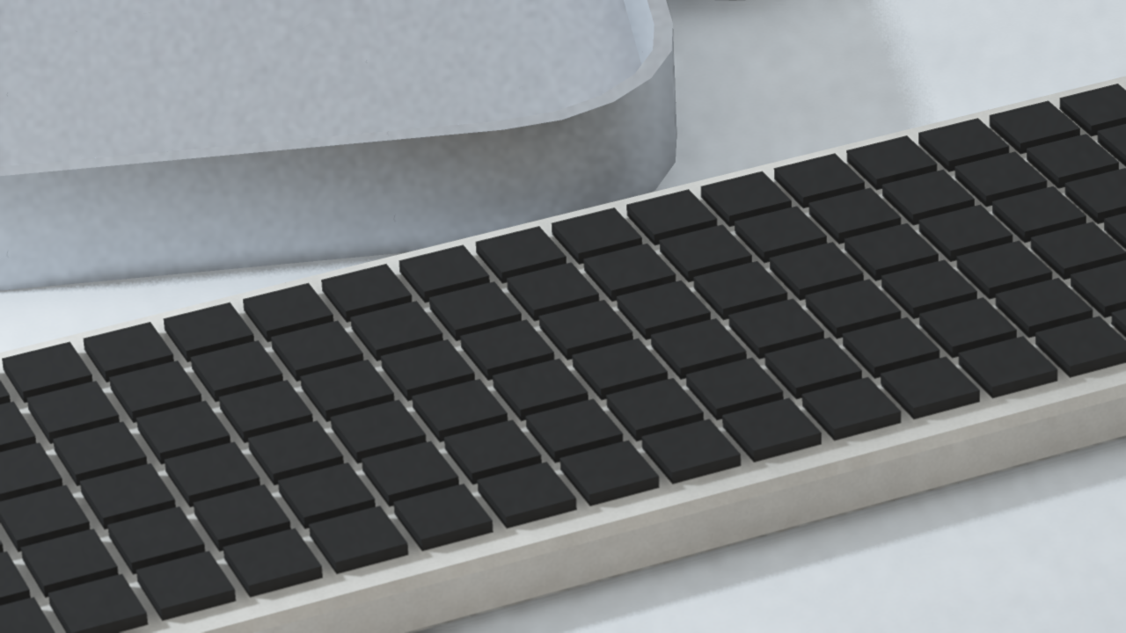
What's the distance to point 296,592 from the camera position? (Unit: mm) 948
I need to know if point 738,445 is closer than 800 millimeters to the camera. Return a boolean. False
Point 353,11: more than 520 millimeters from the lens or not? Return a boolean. True
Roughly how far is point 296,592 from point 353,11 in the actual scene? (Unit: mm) 286
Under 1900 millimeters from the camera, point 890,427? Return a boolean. True
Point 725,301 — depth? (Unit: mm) 1036
